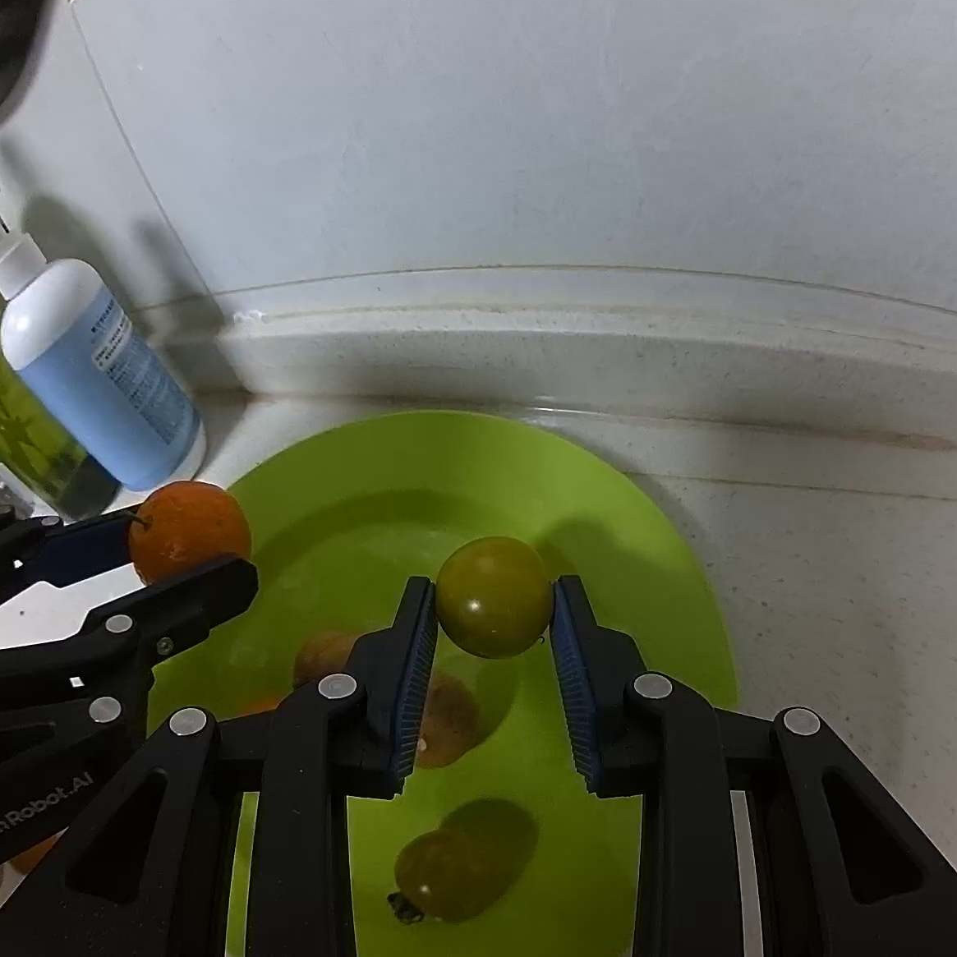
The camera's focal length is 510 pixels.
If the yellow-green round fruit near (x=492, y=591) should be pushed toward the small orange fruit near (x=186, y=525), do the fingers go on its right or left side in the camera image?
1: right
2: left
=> 1: right
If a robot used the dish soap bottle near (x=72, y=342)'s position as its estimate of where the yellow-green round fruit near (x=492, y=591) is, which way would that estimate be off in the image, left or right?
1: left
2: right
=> 1: left
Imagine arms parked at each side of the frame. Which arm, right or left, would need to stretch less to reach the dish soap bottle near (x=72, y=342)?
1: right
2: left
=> 2: left
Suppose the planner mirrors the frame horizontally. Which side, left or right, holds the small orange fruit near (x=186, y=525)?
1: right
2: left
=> 1: right
